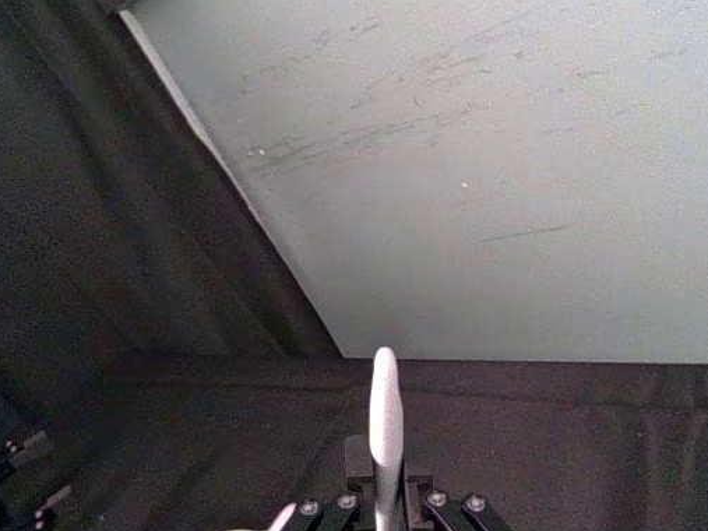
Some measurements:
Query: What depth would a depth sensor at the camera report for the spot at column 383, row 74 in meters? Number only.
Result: 0.712
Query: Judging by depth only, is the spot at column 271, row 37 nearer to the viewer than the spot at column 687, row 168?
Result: no
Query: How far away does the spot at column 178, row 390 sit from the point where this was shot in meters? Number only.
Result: 0.731
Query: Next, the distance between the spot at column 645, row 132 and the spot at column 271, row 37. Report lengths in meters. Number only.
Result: 0.498
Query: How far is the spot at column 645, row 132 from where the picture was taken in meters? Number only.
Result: 0.597
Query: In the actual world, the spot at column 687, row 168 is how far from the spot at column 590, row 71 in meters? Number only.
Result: 0.151
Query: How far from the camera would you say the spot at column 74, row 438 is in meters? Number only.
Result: 0.763
